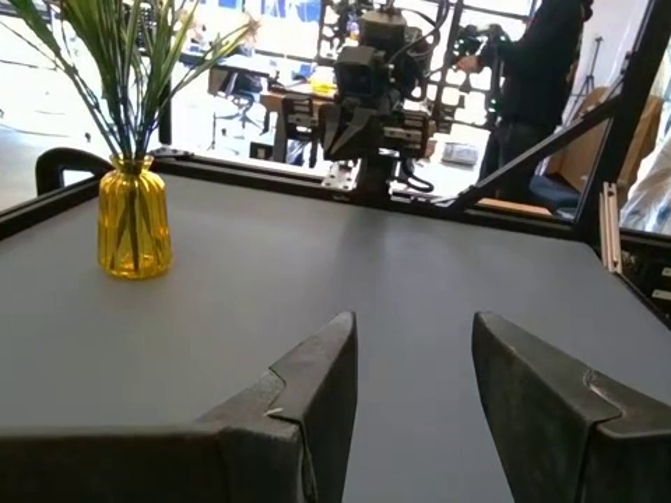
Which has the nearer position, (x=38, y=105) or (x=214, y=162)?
(x=214, y=162)

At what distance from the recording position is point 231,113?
4083 mm

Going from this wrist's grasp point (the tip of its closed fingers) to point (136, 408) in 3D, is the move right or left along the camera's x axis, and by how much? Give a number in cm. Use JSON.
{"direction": "left", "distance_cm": 14.6}

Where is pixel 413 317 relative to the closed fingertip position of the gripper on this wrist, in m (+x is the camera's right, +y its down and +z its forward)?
(0.057, 0.045, 0.333)

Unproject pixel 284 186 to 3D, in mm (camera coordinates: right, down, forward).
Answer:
(-81, -106, 752)

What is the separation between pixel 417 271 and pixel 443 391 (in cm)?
21.5

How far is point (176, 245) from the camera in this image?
52.6 cm

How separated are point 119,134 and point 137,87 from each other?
4.4 cm

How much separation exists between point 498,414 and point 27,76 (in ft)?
17.332

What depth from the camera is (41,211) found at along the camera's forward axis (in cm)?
54.1

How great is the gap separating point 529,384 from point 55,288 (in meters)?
0.442

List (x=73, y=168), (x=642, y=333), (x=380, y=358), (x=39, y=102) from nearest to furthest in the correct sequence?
(x=380, y=358) → (x=642, y=333) → (x=73, y=168) → (x=39, y=102)

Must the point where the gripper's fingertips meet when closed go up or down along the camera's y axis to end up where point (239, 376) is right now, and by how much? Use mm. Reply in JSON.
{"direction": "down", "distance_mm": 71}

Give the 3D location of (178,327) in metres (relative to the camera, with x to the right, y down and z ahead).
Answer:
(-0.129, 0.063, 0.384)

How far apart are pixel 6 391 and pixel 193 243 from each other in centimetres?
25.7

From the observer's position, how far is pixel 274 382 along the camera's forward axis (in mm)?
71

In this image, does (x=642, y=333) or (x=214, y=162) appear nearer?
(x=642, y=333)

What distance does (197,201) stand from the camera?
0.663 m

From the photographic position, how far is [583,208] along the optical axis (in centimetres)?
72.1

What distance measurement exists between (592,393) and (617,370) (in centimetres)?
41.1

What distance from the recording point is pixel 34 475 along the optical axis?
0.038 m

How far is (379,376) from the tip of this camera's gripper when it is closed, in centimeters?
25.7

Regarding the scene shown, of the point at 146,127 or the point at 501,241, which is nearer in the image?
the point at 146,127

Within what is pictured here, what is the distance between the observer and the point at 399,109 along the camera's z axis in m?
0.541

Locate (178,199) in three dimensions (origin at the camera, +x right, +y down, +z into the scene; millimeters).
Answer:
(-222, -74, 665)

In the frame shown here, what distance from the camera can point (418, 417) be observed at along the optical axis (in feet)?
1.035

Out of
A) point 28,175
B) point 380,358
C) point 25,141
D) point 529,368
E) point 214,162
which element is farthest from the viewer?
point 25,141
